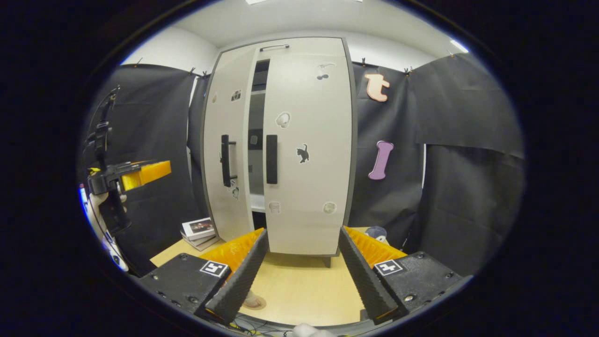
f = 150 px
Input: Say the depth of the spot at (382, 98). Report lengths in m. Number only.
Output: 0.785
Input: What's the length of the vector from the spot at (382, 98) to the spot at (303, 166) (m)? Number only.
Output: 0.865
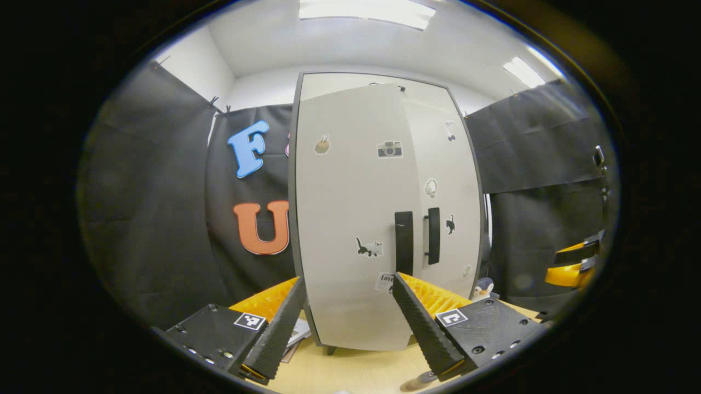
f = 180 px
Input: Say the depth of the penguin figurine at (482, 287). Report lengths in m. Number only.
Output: 0.554
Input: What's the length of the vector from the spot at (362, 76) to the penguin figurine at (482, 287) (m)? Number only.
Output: 1.089
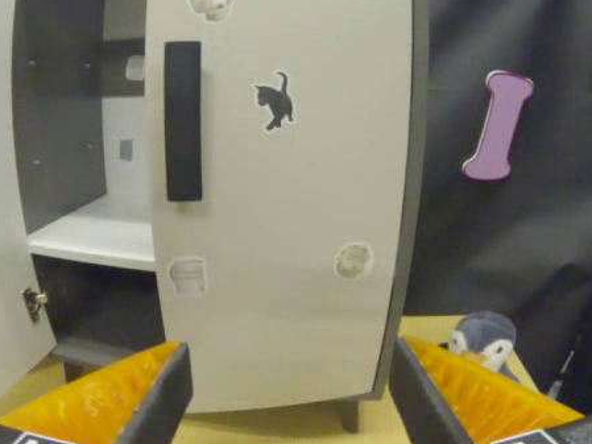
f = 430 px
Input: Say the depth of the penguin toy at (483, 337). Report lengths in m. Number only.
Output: 0.520
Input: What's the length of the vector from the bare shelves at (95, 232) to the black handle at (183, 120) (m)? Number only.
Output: 0.320
